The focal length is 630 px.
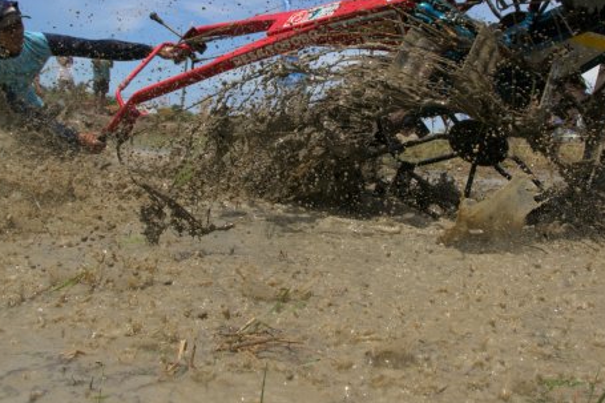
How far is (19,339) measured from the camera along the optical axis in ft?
6.56

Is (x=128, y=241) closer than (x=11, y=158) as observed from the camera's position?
Yes

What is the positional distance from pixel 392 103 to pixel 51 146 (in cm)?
307

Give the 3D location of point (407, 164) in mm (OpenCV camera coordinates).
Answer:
(809, -287, 4734)

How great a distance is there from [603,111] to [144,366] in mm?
3446

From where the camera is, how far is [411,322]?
7.19ft

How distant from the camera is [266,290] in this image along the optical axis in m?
2.44

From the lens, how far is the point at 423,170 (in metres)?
6.67

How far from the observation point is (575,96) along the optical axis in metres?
3.99

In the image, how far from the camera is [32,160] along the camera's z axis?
191 inches

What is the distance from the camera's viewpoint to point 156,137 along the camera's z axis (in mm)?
4654

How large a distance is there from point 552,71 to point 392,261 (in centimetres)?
161

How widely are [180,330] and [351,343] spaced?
21.3 inches

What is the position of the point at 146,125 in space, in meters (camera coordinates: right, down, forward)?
(-1.15, -0.57, 4.75)

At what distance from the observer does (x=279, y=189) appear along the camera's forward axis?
14.8 ft

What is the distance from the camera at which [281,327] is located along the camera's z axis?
2135mm

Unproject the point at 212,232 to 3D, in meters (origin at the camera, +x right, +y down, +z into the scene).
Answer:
(-0.47, 0.15, 3.36)

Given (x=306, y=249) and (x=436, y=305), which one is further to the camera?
(x=306, y=249)

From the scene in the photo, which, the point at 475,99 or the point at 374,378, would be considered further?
the point at 475,99

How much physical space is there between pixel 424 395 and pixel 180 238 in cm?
193

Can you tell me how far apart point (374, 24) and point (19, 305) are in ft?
9.20

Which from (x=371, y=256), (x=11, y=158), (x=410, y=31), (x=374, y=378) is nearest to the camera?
(x=374, y=378)

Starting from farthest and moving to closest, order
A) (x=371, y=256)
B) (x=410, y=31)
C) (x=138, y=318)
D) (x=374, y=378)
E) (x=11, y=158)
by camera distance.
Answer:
1. (x=11, y=158)
2. (x=410, y=31)
3. (x=371, y=256)
4. (x=138, y=318)
5. (x=374, y=378)
